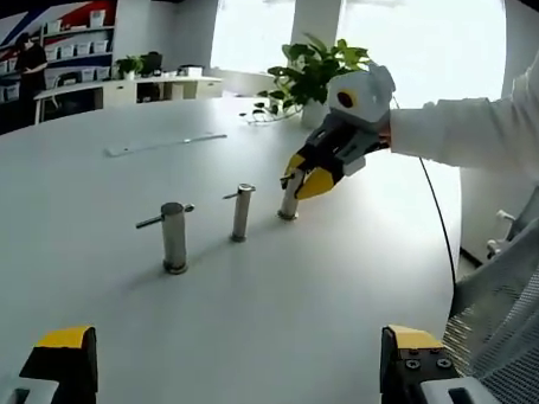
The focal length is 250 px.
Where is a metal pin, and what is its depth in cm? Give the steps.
Pixel: (287, 211)
Edges: (286, 220), (295, 169)
Apparent size = √((295 - 286)² + (220 - 169)²) = 52 px
Real size ≈ 6.6 cm
Depth = focal length × real size / apparent size = 250 × 6.6 / 52 = 31.7 cm
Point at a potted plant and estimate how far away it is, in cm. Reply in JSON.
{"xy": [301, 83], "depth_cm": 72.9}
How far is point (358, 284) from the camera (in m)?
0.23
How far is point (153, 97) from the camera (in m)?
3.61
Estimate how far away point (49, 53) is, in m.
3.00
